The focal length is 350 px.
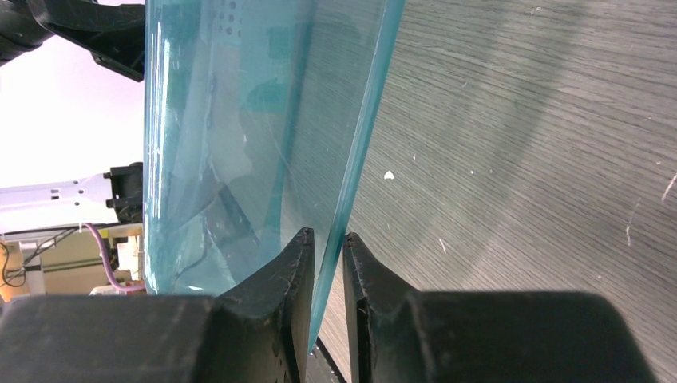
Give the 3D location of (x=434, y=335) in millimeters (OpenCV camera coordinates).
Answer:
(9, 13, 32)

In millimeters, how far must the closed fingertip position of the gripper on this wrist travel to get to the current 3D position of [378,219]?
123

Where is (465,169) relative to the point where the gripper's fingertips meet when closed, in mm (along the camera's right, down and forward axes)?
(80, -34, 54)

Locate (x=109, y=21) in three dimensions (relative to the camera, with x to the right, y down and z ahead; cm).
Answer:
(-15.3, -11.8, 23.2)

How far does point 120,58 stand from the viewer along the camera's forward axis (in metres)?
0.26

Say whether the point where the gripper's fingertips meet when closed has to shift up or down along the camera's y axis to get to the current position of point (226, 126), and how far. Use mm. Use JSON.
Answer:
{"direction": "up", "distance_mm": 58}

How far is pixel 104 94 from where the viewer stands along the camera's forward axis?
0.70 meters

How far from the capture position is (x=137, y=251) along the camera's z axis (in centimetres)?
139.5

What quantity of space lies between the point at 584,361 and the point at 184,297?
0.04 m

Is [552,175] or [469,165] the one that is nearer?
[552,175]

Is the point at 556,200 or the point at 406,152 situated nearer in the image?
the point at 556,200

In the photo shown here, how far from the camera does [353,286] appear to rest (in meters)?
0.09

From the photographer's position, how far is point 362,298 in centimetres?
7.7

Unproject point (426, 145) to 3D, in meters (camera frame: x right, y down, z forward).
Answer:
(0.060, -0.033, 0.225)

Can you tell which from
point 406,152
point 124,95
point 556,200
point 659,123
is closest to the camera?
point 659,123

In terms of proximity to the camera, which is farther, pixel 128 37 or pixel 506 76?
pixel 128 37

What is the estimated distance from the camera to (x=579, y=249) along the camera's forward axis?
15.8cm

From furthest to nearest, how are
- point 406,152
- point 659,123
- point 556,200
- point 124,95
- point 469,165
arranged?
point 124,95 → point 406,152 → point 469,165 → point 556,200 → point 659,123

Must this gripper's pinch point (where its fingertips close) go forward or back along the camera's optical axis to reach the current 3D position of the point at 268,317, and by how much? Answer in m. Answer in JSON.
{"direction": "back", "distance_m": 0.098}

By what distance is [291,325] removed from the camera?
0.08m

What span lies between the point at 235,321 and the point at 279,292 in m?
0.04

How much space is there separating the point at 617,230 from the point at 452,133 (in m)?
0.10

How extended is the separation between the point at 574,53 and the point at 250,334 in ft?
0.60

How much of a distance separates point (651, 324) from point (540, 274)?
0.04 meters

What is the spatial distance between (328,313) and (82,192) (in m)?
0.39

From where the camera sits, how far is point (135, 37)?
259mm

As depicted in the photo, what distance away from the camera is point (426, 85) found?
0.731 ft
